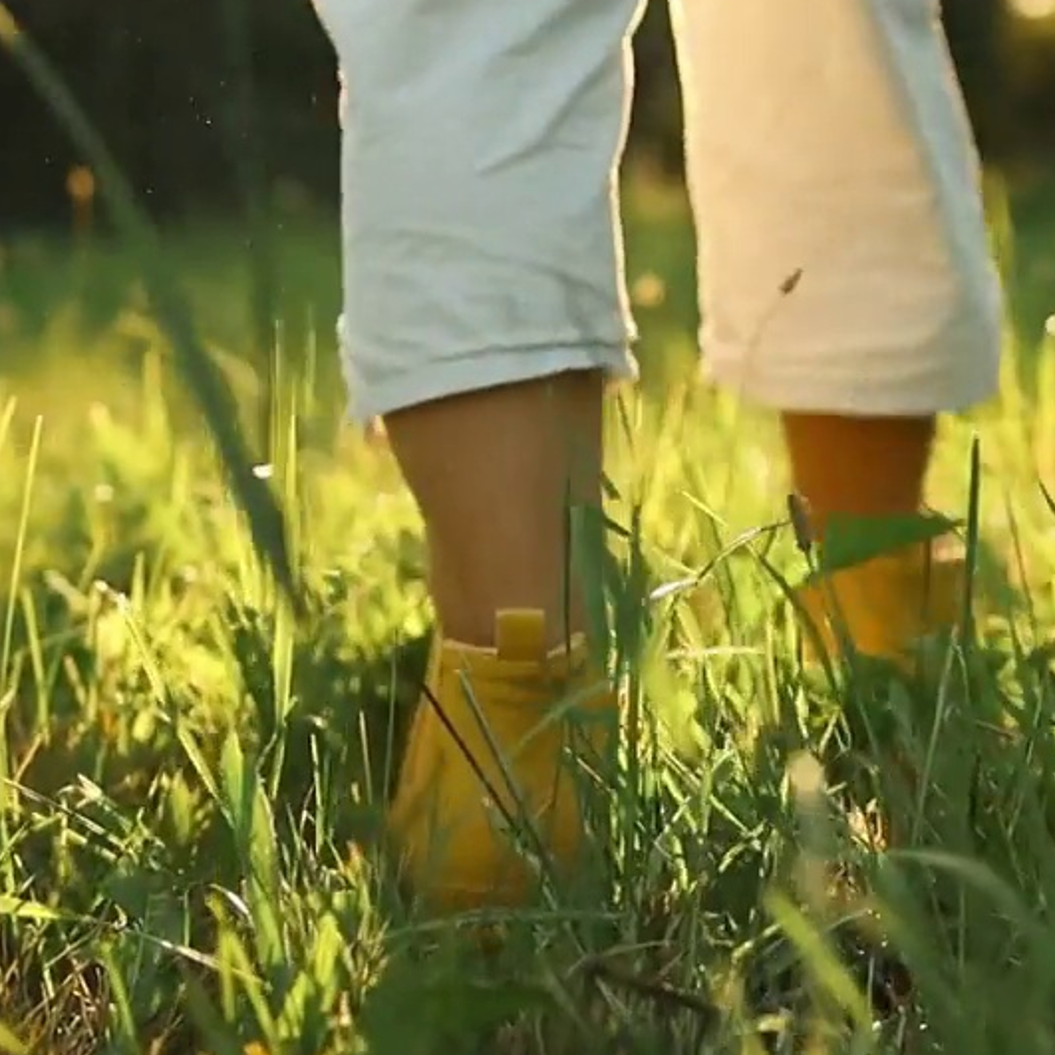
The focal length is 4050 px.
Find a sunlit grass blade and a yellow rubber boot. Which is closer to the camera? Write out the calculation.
Sunlit grass blade: at (159, 283), depth ≈ 169.4 cm
Yellow rubber boot: at (495, 767), depth ≈ 214.1 cm
Comparison: 169.4 < 214.1
Answer: sunlit grass blade
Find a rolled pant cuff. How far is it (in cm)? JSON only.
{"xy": [477, 374], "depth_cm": 216.2}
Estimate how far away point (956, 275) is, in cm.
255.8
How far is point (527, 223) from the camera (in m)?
2.187
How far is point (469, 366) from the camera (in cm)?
216.3
